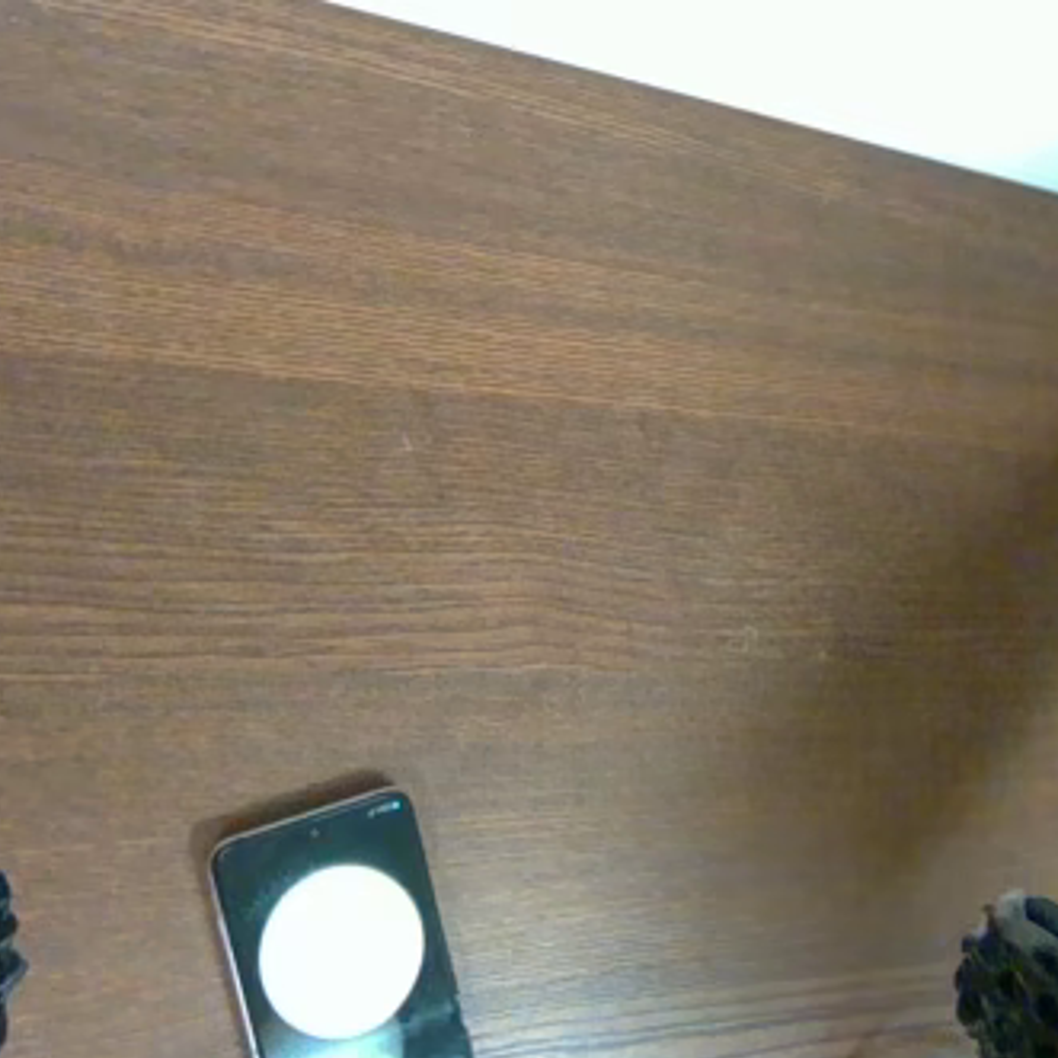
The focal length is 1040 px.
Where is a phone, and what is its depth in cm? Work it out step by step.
Location: (324, 890)
Endpoints: (245, 1015), (449, 965)
Apparent size = √((449 - 245)² + (1015 - 965)²) = 210 px
Actual size ≈ 7.1 cm
Distance from the camera = focal length · actual size / apparent size = 1040 · 7.1 / 210 = 35.2 cm
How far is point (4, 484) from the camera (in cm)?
32.6
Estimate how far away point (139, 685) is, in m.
0.336
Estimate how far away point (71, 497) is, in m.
0.334
